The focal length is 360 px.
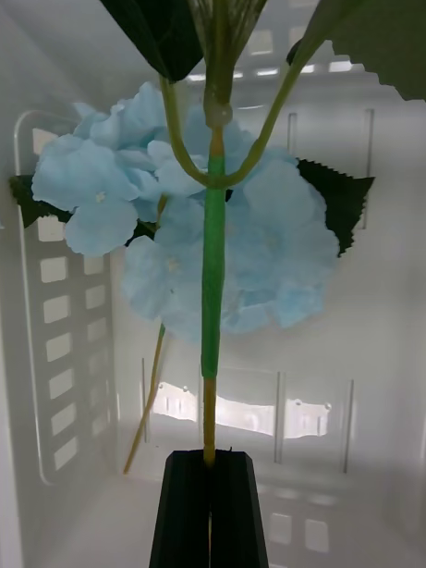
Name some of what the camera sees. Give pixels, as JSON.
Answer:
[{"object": "blue hydrangea", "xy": [212, 261]}]

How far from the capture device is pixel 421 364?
23.8cm

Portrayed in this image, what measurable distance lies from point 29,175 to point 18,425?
14.1 cm

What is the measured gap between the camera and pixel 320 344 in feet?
0.83

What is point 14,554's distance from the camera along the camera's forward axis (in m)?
0.21

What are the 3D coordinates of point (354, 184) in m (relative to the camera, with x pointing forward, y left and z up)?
(0.227, -0.089, 0.063)

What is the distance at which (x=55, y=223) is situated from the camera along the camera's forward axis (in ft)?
0.73

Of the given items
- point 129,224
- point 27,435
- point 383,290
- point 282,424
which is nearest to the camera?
point 129,224

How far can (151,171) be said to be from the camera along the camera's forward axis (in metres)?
0.17

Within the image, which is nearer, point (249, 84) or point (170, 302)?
point (170, 302)

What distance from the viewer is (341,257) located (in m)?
0.24

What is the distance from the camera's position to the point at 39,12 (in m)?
0.18

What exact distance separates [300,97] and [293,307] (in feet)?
0.44

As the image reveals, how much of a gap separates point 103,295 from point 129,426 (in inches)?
4.47

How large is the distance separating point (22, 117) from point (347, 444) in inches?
11.55

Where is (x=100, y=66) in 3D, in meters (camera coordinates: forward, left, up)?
(0.223, 0.070, 0.136)

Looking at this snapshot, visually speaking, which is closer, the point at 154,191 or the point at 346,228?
the point at 154,191

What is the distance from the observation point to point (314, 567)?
0.761 ft
